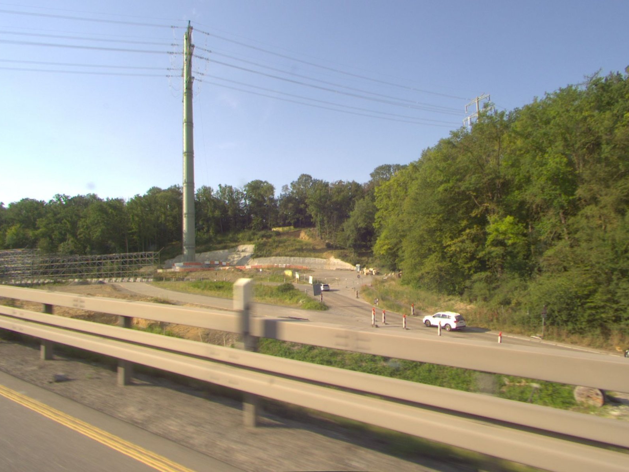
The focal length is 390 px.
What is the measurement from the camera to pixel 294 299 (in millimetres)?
65757

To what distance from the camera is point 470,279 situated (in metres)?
47.2

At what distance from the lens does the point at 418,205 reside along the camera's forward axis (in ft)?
174

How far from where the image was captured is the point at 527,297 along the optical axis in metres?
37.2

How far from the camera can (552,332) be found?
34.5m

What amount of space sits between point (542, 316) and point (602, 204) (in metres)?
11.2

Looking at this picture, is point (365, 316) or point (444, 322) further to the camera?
point (365, 316)

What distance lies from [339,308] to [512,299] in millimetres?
22786

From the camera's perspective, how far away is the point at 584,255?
105ft

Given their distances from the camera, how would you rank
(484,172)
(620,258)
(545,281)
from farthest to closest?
1. (484,172)
2. (545,281)
3. (620,258)

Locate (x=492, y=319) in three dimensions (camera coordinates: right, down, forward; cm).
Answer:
(1897, 855, 4019)

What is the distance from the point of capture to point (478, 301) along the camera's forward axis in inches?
1784

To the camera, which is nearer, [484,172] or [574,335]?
[574,335]

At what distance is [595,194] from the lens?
1362 inches

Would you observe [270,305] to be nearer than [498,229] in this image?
No

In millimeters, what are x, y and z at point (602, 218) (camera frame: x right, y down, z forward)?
(28389, -1705, 37030)

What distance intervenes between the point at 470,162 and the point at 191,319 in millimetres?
37771

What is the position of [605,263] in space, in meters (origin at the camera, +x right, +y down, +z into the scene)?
(25.27, 2.27, 32.51)

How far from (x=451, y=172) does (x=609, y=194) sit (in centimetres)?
1790

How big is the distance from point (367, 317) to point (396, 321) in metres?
4.20

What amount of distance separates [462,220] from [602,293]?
69.3ft

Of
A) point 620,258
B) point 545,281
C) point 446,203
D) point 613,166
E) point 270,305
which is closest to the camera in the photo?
point 620,258

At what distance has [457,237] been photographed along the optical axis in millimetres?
52729
